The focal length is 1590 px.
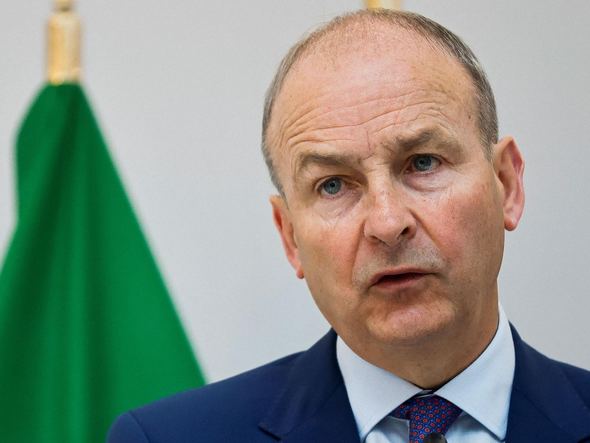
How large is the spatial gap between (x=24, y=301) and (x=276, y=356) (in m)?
1.30

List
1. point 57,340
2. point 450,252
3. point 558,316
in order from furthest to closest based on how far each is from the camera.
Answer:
point 558,316 → point 57,340 → point 450,252

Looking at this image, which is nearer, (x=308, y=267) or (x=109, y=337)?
(x=308, y=267)

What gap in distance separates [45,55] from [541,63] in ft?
5.36

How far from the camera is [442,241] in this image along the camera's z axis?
285 centimetres

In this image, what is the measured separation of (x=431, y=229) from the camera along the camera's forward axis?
9.37 ft

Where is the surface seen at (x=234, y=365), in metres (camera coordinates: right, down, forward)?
(-0.21, 0.49, 5.39)

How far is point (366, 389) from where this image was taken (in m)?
3.19

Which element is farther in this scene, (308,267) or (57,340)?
(57,340)

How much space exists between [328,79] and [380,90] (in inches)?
6.1

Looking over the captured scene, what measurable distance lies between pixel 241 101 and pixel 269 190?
0.33m

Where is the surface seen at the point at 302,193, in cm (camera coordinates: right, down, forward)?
(1, -6, 315)

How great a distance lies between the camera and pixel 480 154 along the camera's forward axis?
310 cm

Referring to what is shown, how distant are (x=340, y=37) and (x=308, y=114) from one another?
19cm

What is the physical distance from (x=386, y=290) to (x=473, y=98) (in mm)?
529

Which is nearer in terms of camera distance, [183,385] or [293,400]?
[293,400]

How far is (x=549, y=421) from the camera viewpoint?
305 centimetres

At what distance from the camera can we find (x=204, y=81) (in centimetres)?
555

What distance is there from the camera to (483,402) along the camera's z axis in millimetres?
3073

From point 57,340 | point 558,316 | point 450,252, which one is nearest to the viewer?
point 450,252

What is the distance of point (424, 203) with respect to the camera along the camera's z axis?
289cm

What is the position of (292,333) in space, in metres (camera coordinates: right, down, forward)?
(-0.01, 0.38, 5.41)

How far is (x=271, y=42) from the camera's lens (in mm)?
5630
